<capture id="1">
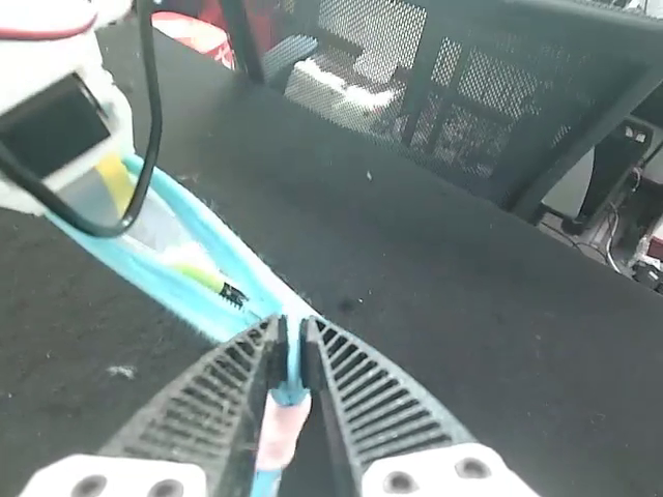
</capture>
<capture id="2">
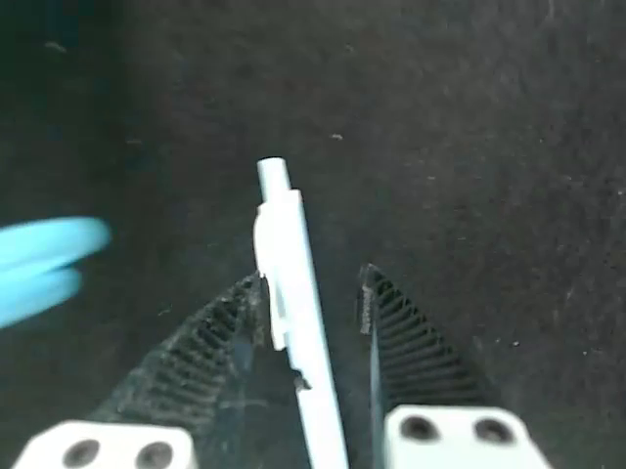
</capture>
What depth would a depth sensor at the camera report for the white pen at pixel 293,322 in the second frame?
5.5 in
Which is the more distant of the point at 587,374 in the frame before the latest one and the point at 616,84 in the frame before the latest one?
The point at 616,84 in the frame before the latest one
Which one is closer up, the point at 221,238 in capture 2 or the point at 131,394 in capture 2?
The point at 131,394 in capture 2
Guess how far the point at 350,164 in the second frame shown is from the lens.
5.3 in
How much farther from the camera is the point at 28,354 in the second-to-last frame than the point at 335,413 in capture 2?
6.2 in
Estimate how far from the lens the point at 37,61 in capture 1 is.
5.2 in
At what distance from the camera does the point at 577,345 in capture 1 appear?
14.1 in
